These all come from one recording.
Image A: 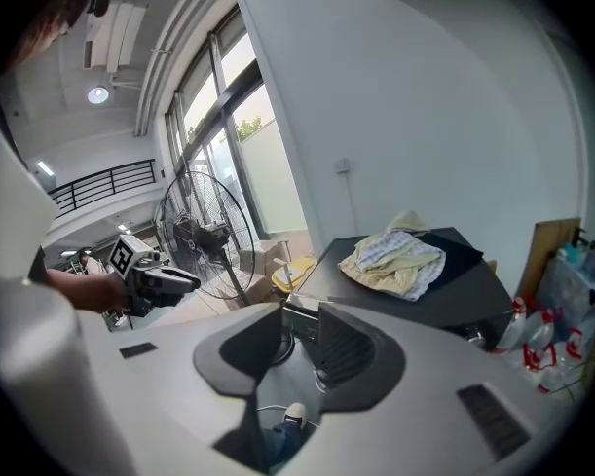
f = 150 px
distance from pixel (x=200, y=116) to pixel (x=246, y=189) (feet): 5.8
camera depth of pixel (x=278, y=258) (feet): 5.0
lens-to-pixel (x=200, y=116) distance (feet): 5.9
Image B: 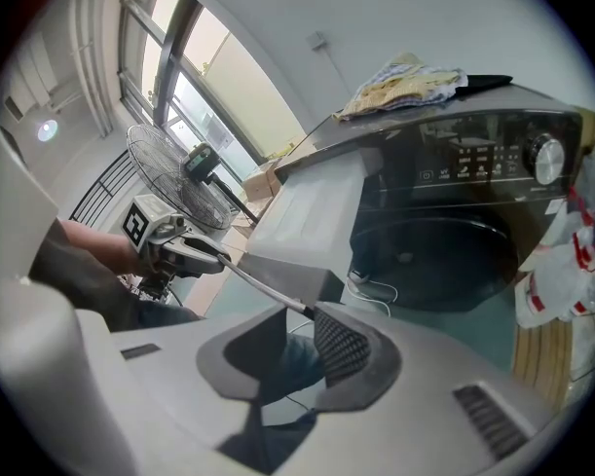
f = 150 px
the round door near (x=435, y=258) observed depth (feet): 0.8
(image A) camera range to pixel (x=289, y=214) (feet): 5.4
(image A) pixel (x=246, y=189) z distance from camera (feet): 6.0
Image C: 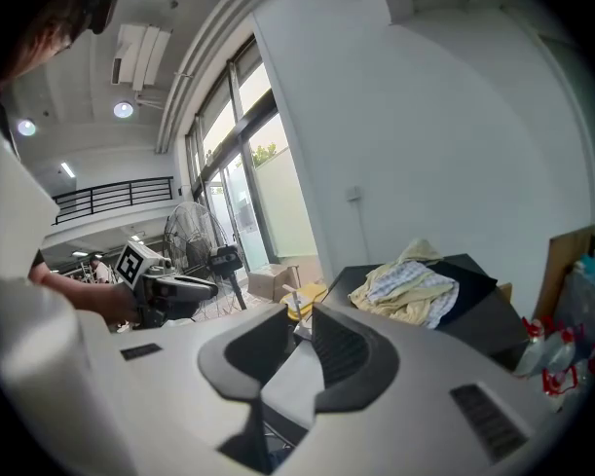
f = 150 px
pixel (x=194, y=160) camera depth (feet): 10.6
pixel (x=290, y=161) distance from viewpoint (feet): 4.8
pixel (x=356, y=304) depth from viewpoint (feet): 1.4
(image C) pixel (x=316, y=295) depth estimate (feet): 3.6
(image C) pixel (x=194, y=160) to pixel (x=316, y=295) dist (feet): 14.5
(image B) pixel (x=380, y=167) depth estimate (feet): 0.6
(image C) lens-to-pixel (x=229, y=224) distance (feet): 8.7
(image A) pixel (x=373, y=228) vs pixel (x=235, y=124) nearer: pixel (x=373, y=228)
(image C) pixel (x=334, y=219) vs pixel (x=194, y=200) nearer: pixel (x=334, y=219)
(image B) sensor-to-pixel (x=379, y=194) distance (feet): 0.7
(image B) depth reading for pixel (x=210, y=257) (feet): 0.7
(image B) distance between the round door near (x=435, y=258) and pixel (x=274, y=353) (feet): 1.2
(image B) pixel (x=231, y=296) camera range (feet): 5.6
